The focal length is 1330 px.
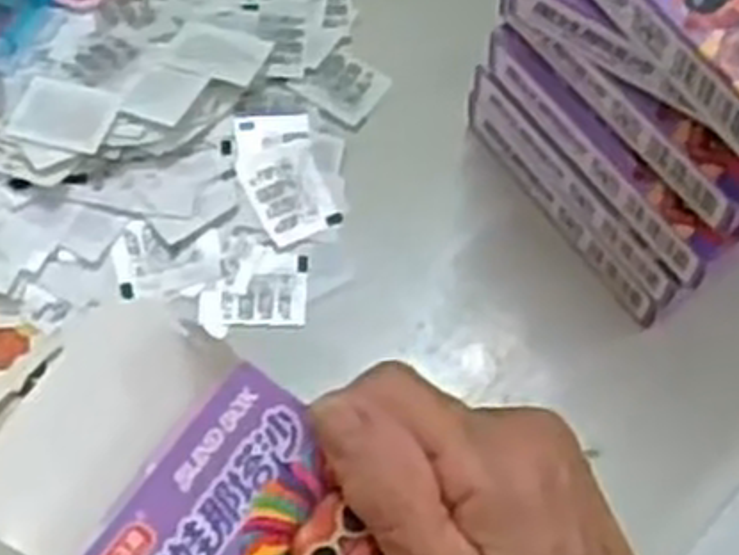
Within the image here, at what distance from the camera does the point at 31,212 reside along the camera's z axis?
417 millimetres

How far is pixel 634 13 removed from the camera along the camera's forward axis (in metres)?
0.308

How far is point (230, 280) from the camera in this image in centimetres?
42.0

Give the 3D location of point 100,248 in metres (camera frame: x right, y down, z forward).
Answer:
(-0.083, -0.009, 0.417)

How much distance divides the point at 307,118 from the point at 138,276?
2.96 inches

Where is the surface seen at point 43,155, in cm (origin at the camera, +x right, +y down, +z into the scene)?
(-10.0, -3.8, 41.3)

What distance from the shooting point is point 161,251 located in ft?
1.370

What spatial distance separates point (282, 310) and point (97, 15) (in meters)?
0.119

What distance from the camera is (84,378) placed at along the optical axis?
33.4 cm

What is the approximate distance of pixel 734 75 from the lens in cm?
28.9

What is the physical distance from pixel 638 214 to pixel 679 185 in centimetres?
2.5

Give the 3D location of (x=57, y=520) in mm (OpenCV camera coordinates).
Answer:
(-76, 59, 331)

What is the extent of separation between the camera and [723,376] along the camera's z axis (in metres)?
0.408

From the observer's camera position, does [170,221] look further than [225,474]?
Yes

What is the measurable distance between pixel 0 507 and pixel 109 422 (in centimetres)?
3.2

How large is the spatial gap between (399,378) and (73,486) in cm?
8.4

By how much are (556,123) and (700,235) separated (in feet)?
0.181

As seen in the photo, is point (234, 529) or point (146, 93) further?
point (146, 93)

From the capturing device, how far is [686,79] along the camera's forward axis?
0.993ft

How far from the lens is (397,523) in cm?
31.6
